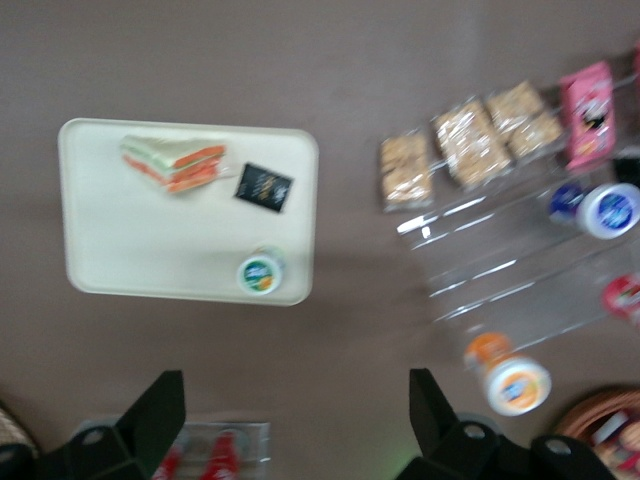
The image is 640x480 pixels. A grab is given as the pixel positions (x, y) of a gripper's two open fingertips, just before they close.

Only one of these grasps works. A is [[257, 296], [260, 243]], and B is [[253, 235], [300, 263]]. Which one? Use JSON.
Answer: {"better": "A", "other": "slips"}

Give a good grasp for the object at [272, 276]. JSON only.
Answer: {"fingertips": [[239, 256], [285, 285]]}

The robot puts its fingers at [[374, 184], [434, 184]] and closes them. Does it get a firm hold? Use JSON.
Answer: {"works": true}

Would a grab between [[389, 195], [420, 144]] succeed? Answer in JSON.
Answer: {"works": false, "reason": "too_narrow"}

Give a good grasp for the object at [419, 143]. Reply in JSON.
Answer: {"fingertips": [[375, 171], [433, 169]]}

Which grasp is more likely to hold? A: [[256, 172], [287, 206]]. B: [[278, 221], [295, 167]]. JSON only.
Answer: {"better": "B", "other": "finger_hits_object"}

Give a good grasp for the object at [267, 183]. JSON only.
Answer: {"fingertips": [[257, 210], [273, 163]]}

